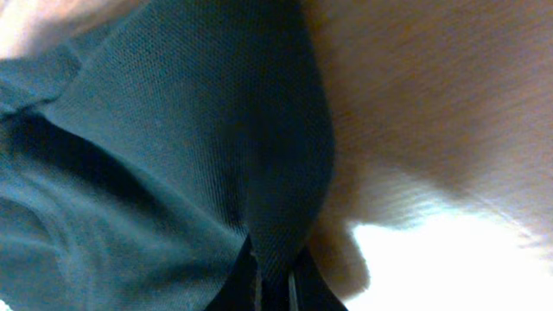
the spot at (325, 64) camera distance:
8.5 cm
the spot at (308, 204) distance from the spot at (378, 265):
3.7 cm
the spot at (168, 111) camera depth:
10.5 cm
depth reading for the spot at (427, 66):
7.6 cm
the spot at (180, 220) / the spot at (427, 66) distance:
10.7 cm
